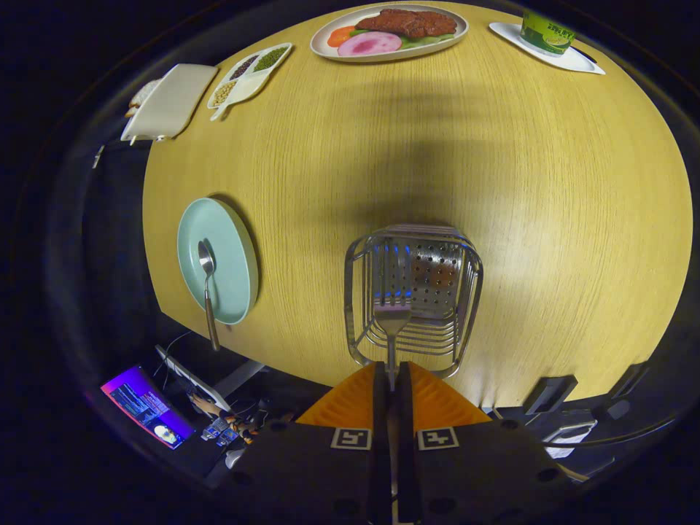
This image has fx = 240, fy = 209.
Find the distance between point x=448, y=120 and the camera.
Maybe 7.1 inches.
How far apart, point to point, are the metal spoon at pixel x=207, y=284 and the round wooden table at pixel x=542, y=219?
It's about 18.5 inches.
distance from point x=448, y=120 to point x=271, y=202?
Around 8.8 inches.
